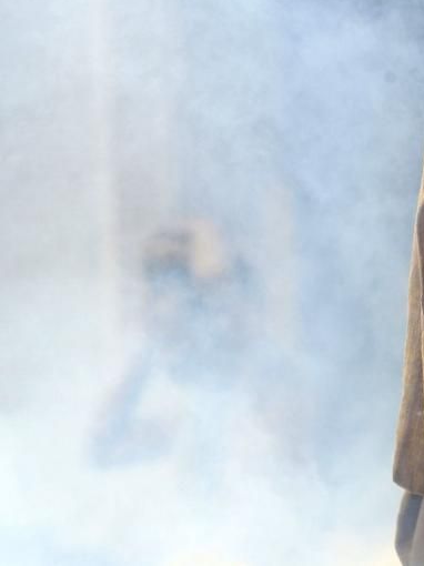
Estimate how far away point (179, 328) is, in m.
4.31
